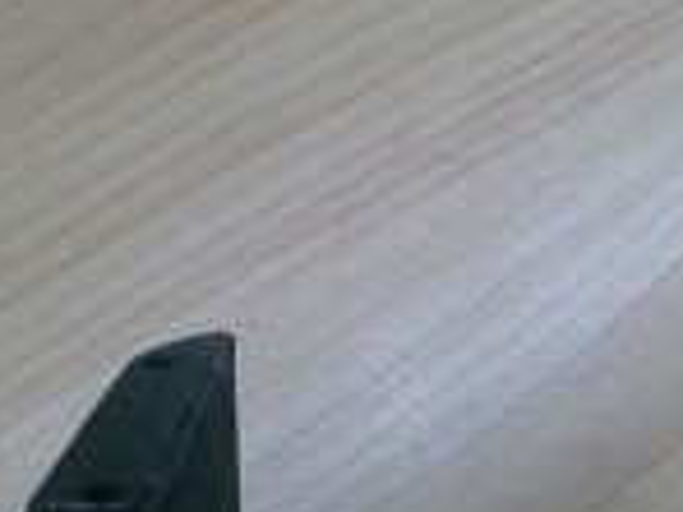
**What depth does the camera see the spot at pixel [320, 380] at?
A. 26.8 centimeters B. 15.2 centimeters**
B.

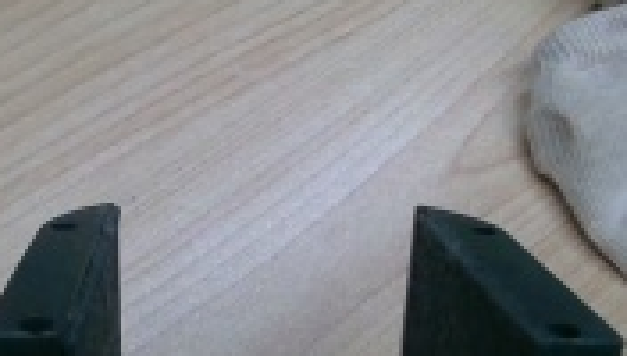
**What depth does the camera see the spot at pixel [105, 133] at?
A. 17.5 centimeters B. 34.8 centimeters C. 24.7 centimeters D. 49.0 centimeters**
A.

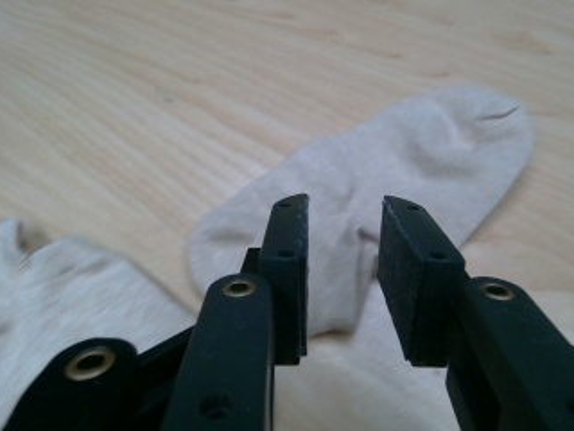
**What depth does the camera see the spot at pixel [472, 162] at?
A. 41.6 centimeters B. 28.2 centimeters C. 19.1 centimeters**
C.

